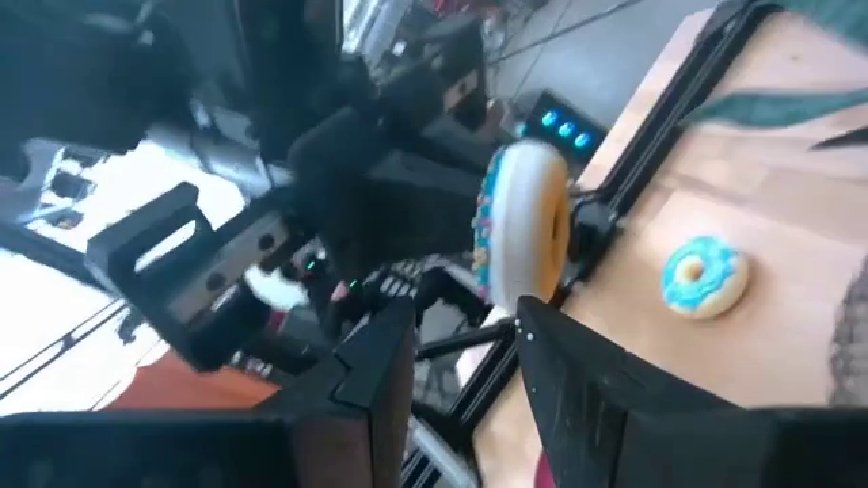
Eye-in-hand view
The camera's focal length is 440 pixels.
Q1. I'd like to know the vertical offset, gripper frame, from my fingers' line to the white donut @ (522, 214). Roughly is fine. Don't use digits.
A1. up by two centimetres

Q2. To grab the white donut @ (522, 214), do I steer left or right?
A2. right

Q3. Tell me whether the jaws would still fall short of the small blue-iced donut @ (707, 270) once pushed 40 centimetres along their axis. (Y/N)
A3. N

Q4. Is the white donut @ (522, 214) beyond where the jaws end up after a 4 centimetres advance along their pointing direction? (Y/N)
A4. N

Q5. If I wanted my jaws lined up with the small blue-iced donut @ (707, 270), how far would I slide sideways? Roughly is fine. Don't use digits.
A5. right by twenty-five centimetres

